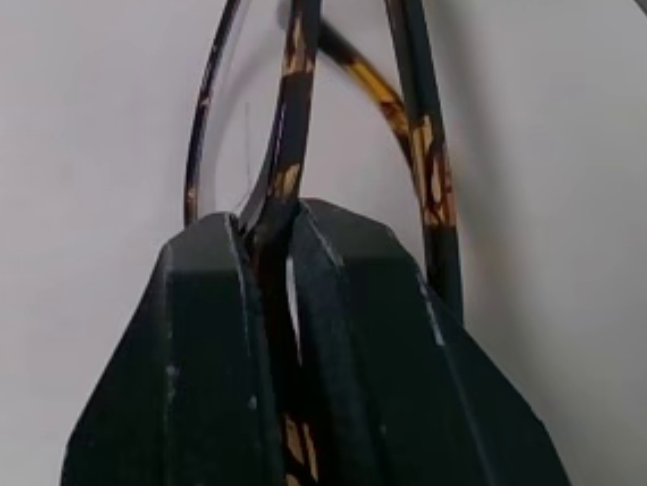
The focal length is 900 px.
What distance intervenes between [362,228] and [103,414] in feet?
0.107

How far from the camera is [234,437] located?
0.063m

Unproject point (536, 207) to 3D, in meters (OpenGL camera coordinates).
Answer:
(0.033, 0.006, -0.146)

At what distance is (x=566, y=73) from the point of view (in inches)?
6.28

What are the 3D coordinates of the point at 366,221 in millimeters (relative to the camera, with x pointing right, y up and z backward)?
(4, 2, -89)

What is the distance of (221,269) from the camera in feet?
0.255

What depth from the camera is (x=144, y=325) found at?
0.240 ft

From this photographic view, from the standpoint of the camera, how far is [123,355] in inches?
2.77

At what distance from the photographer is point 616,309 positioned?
14.0cm

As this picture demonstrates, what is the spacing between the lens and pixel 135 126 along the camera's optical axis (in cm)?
14.6

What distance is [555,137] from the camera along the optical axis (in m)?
0.153

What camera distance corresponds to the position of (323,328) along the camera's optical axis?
76mm

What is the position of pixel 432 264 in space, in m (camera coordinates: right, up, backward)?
(0.013, -0.002, -0.114)
